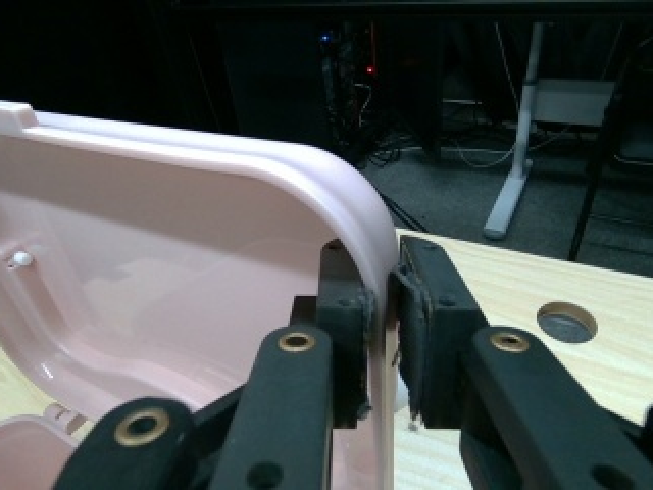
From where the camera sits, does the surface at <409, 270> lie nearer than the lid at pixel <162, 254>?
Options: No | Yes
Yes
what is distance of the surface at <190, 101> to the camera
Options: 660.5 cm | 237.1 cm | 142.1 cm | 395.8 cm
142.1 cm
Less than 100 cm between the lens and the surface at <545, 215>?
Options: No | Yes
No
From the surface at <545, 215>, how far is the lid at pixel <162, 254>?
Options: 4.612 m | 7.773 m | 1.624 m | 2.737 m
1.624 m
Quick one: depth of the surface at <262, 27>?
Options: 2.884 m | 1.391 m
1.391 m
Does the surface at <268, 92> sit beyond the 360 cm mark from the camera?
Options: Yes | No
No
